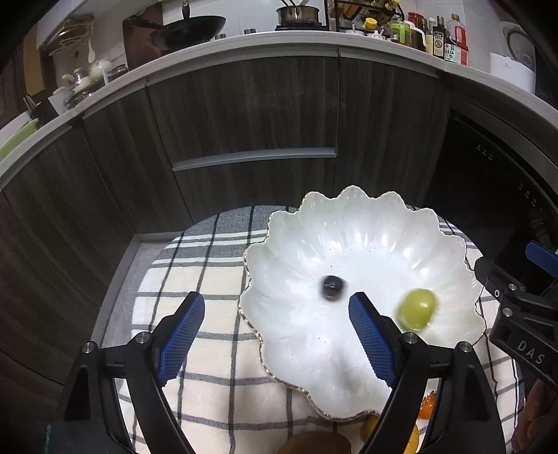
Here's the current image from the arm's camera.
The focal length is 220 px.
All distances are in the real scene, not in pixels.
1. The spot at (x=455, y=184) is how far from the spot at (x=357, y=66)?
Approximately 49.4 centimeters
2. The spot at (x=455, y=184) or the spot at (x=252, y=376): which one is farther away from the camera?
The spot at (x=455, y=184)
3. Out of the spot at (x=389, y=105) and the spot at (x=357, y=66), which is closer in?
The spot at (x=357, y=66)
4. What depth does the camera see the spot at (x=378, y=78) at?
Approximately 45.5 centimeters
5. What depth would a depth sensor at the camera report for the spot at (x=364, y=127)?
Approximately 58.5 centimeters
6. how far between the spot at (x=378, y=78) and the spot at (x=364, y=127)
Approximately 17.9 centimeters
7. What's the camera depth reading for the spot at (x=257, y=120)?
Approximately 59.0 centimeters
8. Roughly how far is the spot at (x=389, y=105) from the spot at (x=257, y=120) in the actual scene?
Approximately 42.8 centimeters
